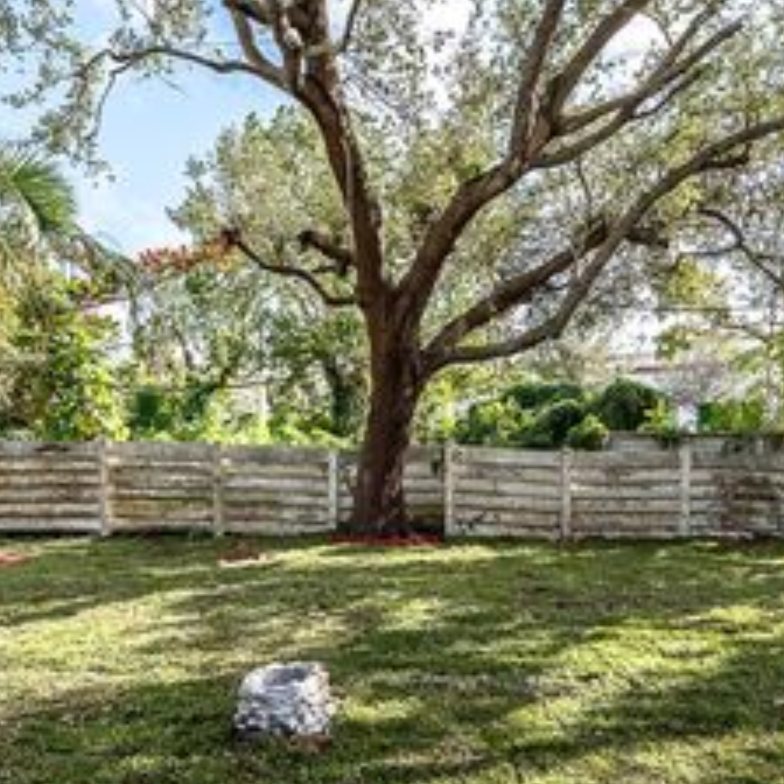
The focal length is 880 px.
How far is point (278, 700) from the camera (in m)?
3.275
